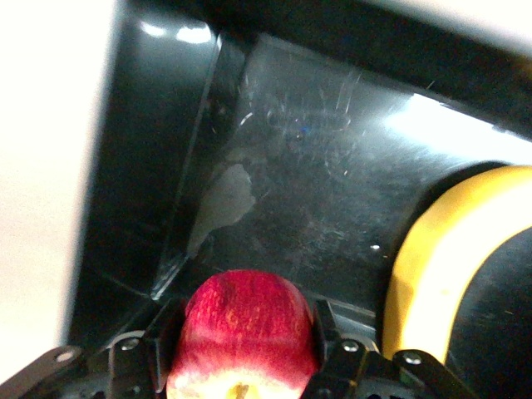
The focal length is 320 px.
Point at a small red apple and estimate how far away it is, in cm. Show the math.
Position in the image: (241, 332)
Edge pixels: (180, 334), (312, 334)
Size in pixels = 312 - 180 = 132 px
Physical size: about 5.5 cm
Distance from the camera = focal length * physical size / size in pixels = 320 * 5.5 / 132 = 13.3 cm
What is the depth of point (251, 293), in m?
0.143
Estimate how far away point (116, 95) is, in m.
0.142
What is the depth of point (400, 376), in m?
0.102
